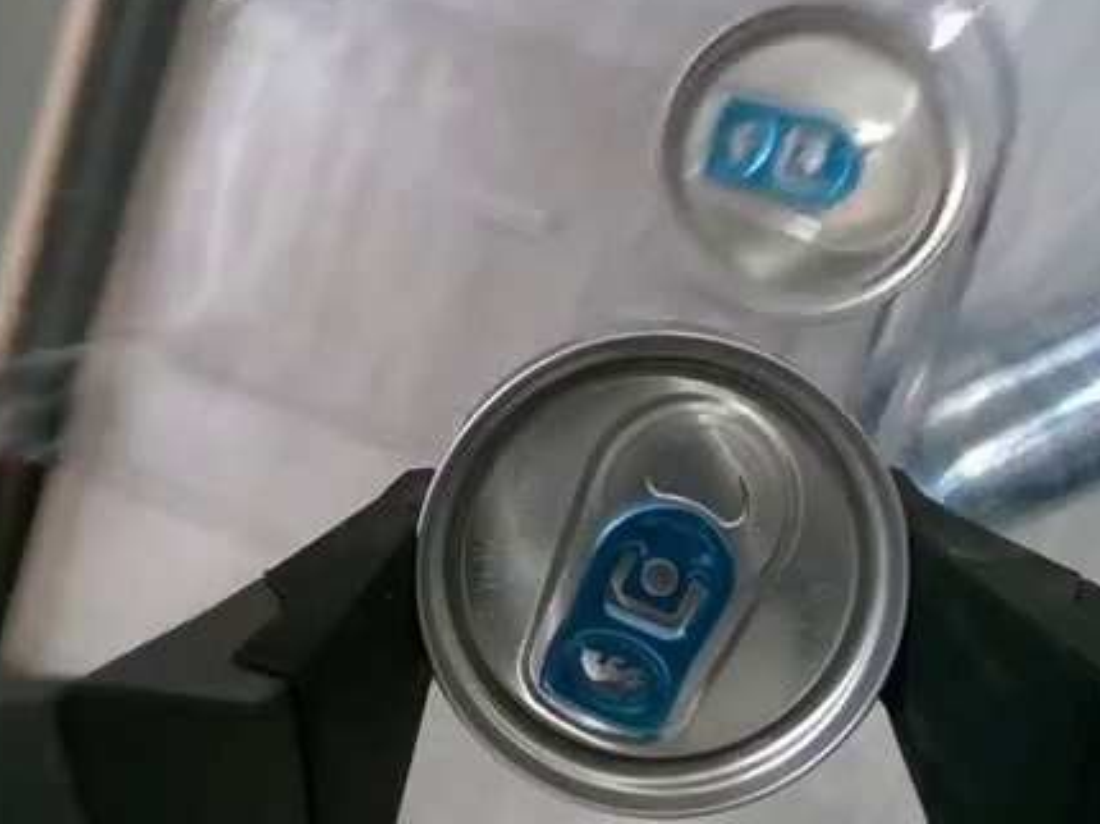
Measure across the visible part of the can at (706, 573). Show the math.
Real size ≈ 5.2 cm
Edges: (418, 573), (904, 573)
Size in pixels = 904 − 418 = 486 px
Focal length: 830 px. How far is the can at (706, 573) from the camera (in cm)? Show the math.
Depth = focal length × real size ÷ size in pixels = 830 × 5.2 ÷ 486 = 8.9 cm
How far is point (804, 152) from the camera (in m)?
0.219
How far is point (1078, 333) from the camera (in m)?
0.222
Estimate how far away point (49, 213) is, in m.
0.296
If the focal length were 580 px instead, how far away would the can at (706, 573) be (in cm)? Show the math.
Depth = focal length × real size ÷ size in pixels = 580 × 5.2 ÷ 486 = 6.2 cm
